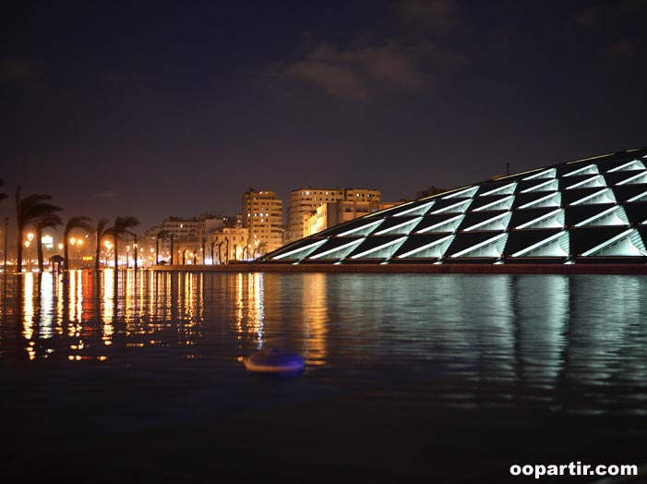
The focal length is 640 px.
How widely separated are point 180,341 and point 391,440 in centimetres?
609

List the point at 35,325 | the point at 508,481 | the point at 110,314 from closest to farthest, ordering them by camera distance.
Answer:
the point at 508,481
the point at 35,325
the point at 110,314

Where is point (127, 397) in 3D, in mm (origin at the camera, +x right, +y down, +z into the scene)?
(-1843, 1465, 5984)

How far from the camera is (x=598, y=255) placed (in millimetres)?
39844

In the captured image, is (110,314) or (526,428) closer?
(526,428)

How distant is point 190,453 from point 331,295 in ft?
56.4

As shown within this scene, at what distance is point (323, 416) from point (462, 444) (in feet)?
4.09

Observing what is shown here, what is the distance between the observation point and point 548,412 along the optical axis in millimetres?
5258

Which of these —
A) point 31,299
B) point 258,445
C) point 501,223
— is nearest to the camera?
point 258,445

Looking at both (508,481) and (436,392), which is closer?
(508,481)

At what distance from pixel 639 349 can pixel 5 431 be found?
7647mm

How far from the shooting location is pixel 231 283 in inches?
1345

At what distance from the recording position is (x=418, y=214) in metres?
52.8

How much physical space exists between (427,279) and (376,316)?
2182 centimetres

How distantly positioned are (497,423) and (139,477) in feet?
8.84

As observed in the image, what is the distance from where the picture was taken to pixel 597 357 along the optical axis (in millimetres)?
7922

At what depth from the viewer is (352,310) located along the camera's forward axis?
49.6 ft

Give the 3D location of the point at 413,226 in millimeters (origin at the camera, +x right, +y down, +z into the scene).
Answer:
(7179, -1209, 50438)

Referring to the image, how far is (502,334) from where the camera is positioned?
33.5ft

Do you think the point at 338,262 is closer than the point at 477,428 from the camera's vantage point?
No

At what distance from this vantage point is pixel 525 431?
469 centimetres

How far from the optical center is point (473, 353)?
27.5 feet

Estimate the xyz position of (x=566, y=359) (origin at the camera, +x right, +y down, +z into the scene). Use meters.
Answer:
(2.98, 1.45, 7.81)
